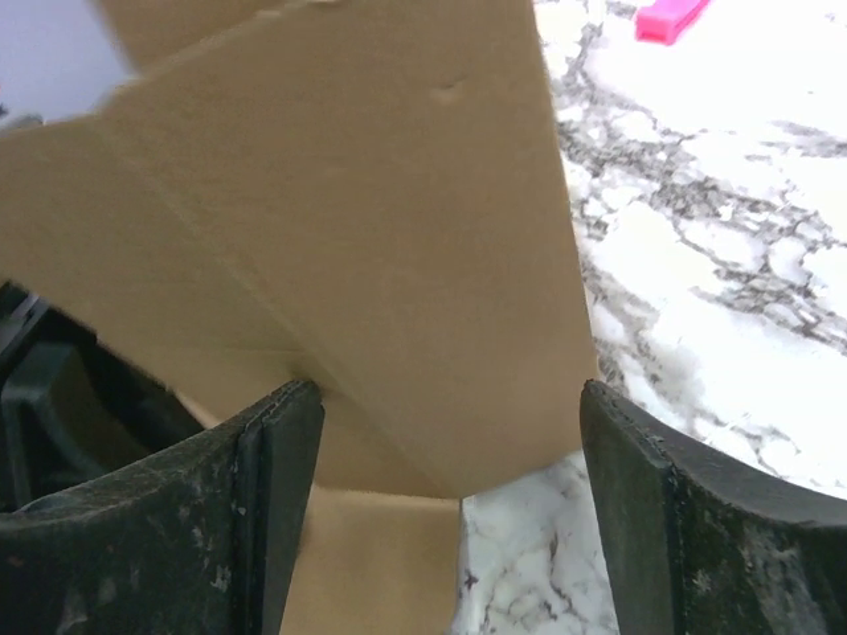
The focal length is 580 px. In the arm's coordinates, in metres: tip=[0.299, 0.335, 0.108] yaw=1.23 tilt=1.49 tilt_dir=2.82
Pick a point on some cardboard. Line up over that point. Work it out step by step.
Cardboard: pixel (290, 218)
Where the gripper would land: (521, 503)
Error right in the picture ~ -0.010 m
Error up in the picture ~ 0.004 m
Picture right, in the arm's axes = (cos(yaw), sin(yaw)) = (cos(1.23), sin(1.23)) = (0.334, 0.942)
Picture up, in the arm's axes = (-sin(yaw), cos(yaw)) = (-0.942, 0.334)
Move = error right * picture right + error up * picture up = -0.010 * (0.334, 0.942) + 0.004 * (-0.942, 0.334) = (-0.007, -0.008) m
New position = tip + move = (0.299, 0.335) + (-0.007, -0.008) = (0.292, 0.327) m
Length of the move = sqrt((-0.007)**2 + (-0.008)**2) = 0.011 m
Lined up to begin with (within 0.02 m)? 0.011 < 0.02, so yes
